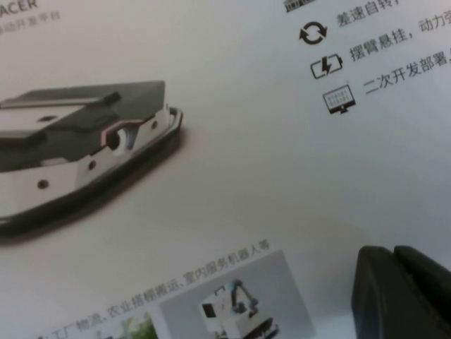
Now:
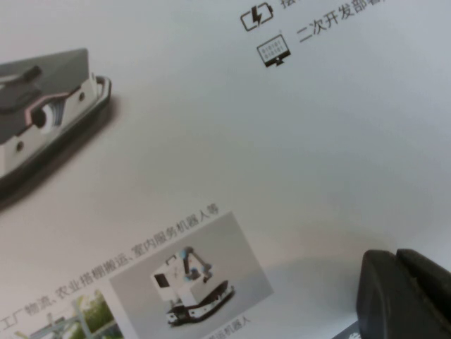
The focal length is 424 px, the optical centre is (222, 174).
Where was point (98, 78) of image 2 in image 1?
[171, 109]
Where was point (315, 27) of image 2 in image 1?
[382, 81]
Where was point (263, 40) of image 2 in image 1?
[329, 88]
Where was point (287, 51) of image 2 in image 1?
[352, 101]
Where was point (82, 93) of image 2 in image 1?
[155, 122]
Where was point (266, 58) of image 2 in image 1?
[330, 105]
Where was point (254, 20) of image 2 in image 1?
[323, 70]
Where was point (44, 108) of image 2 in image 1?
[119, 131]
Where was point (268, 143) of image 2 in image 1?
[325, 187]
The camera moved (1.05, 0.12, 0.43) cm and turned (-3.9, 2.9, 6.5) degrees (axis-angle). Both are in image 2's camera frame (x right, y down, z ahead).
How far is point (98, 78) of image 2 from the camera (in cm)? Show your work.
Same point in image 1: (171, 109)
Lens distortion: small
Corrected for the turn = (171, 109) rotated by (3.9, -2.9, -6.5) degrees = (139, 86)
Parallax in x = 139 − 98 = 41 px
Pixels from centre = 139 − 222 = -83 px
Depth = (focal length × move right − pixels from centre × move ahead) ÷ parallax = (424 × 1.05 − (-83) × 0.43) ÷ 41 = (445.2 − (-35.69)) ÷ 41 = 480.89 ÷ 41 = 11.7 cm
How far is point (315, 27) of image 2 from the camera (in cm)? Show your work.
Same point in image 1: (382, 81)
Lens distortion: small
Corrected for the turn = (382, 81) rotated by (3.9, -2.9, -6.5) degrees = (348, 36)
Parallax in x = 348 − 315 = 33 px
Pixels from centre = 348 − 222 = 126 px
Depth = (focal length × move right − pixels from centre × move ahead) ÷ parallax = (424 × 1.05 − 126 × 0.43) ÷ 33 = (445.2 − 54.18) ÷ 33 = 391.02 ÷ 33 = 11.8 cm
